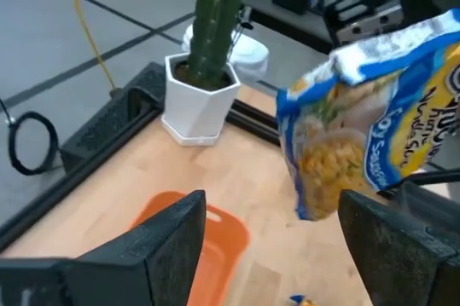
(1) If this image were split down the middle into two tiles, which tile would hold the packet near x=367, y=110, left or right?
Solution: Right
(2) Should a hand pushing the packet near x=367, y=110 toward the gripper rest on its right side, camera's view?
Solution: Yes
